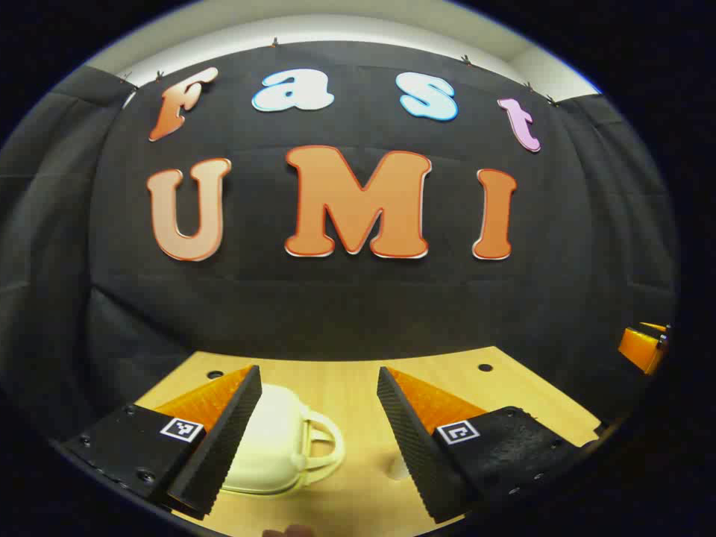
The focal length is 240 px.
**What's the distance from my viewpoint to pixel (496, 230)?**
~600 mm.

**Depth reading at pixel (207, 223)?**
~552 mm.

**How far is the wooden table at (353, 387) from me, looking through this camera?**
~604 mm.

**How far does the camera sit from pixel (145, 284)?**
~554 mm.

